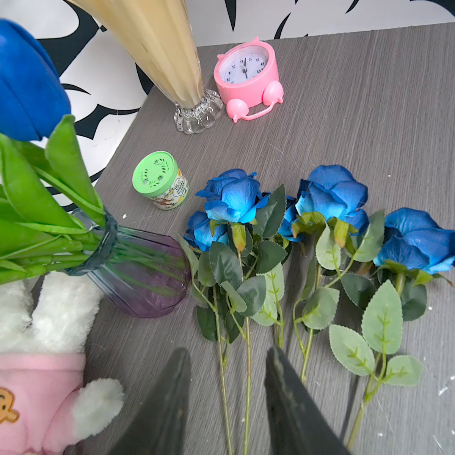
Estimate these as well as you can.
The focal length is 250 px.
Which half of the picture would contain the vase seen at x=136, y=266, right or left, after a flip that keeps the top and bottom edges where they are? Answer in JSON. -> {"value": "right"}
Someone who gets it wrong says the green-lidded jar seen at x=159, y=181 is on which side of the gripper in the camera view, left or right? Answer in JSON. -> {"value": "right"}
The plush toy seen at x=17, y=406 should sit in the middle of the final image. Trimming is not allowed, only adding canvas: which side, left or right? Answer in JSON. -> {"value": "left"}
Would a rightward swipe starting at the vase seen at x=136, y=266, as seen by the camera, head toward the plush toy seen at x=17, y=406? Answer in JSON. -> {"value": "no"}
